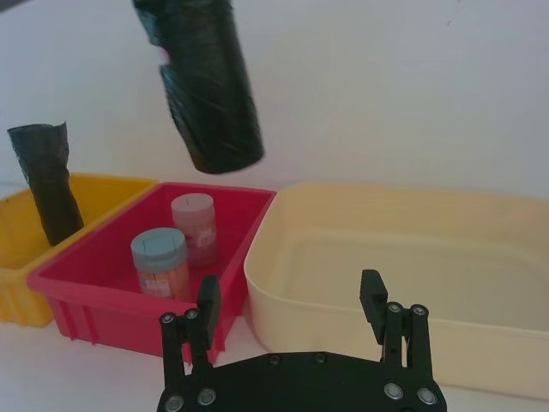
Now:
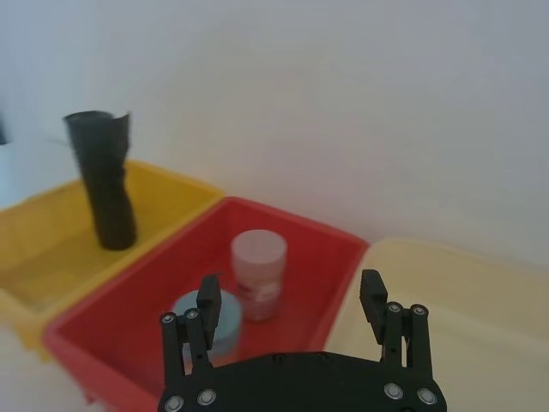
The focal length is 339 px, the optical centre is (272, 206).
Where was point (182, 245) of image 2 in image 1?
[128, 218]
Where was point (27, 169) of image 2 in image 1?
out of view
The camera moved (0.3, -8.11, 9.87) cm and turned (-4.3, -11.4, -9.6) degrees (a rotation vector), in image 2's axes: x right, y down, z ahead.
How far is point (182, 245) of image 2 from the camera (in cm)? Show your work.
Same point in image 1: (128, 218)
Lens distortion: small
Without the rotation = (128, 218) rotated by (4.3, 11.4, 9.6) degrees = (204, 175)
Shift in y = 175 − 245 = -70 px
Pixels from centre = 175 − 206 = -31 px
Depth = (focal length × move down − pixels from centre × move ahead) ÷ shift = (339 × (-8.11) − (-31) × 9.87) ÷ (-70) = (-2749.29 − (-305.97)) ÷ (-70) = -2443.32 ÷ (-70) = 34.9 cm
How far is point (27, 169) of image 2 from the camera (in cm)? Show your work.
Same point in image 1: out of view, so can't triangulate
Estimated depth ≈ 61.8 cm
